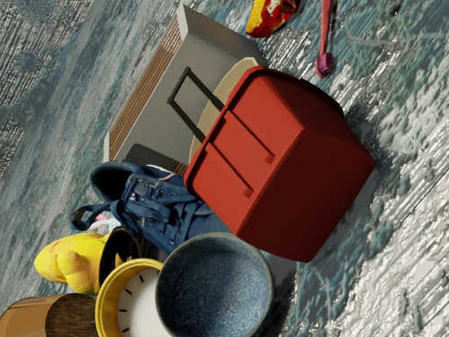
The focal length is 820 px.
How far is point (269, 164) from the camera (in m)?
0.707
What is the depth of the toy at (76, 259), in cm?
128.8
